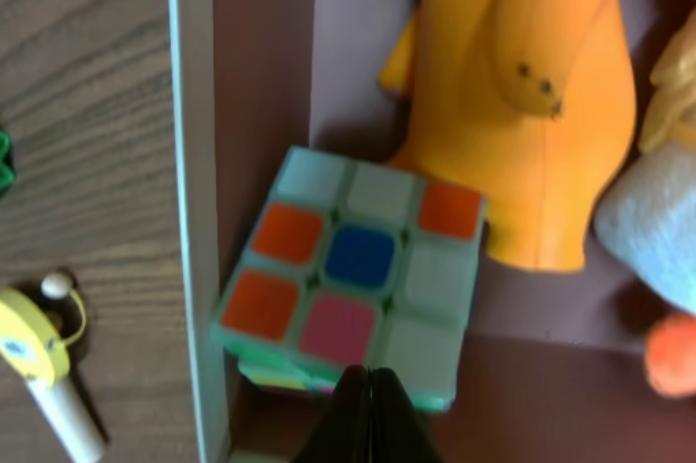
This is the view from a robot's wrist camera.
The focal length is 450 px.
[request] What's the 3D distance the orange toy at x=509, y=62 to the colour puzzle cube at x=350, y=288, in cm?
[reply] 6.4 centimeters
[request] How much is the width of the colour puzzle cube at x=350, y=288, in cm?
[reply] 5.9 centimeters
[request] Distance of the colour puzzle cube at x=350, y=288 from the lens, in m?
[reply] 0.110 meters
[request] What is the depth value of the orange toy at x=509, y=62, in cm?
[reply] 9.6 centimeters
